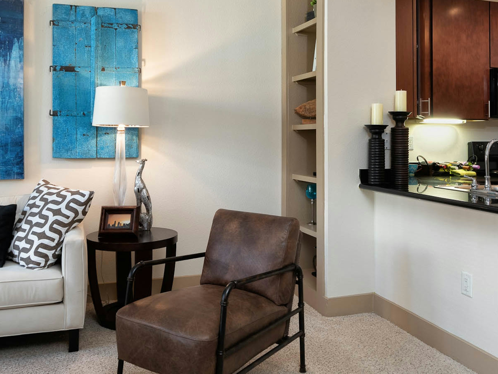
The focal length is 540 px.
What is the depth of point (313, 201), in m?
3.658
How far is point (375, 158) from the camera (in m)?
3.143
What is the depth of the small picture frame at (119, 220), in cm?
303.9
